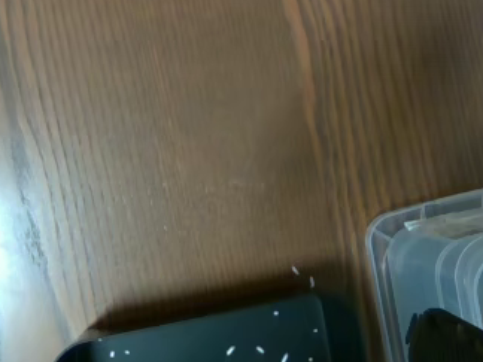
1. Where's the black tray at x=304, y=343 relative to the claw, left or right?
For the black tray at x=304, y=343, it's right.
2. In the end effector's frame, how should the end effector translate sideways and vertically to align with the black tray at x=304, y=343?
Move the gripper 3.2 in to the right and 7.1 in down.
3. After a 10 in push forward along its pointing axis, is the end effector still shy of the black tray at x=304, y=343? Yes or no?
no
